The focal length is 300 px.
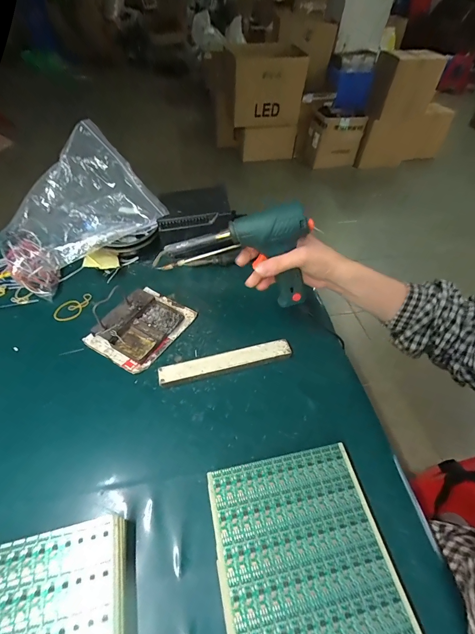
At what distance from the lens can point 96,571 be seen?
0.270 metres

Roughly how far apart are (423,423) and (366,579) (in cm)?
97.8

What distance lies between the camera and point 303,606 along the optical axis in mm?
256

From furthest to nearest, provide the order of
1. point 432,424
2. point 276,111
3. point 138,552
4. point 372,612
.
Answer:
point 276,111 → point 432,424 → point 138,552 → point 372,612

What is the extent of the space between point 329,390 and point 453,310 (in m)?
0.189

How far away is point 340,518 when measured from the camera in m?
0.303

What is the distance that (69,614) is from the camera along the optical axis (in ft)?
0.823

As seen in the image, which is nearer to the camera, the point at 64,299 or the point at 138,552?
the point at 138,552

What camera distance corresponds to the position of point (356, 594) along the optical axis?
262 mm

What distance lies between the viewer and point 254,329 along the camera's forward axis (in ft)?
1.663

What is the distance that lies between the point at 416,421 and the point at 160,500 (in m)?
1.069

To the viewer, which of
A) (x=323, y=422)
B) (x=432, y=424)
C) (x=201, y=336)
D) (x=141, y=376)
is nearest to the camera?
(x=323, y=422)

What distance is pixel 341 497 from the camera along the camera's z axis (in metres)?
0.316

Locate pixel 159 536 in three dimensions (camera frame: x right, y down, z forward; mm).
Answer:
(-85, 239, 308)

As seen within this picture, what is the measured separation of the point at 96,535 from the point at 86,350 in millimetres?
261

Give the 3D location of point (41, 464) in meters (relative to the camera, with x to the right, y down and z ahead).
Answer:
(-0.249, 0.189, 0.368)

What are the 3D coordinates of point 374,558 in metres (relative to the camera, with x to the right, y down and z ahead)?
(0.137, 0.241, 0.281)

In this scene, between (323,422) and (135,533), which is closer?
(135,533)

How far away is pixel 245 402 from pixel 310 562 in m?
0.193

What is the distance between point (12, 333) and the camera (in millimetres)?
487

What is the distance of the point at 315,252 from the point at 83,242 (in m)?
0.411

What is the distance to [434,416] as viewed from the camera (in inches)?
40.85

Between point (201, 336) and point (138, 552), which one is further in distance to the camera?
point (201, 336)
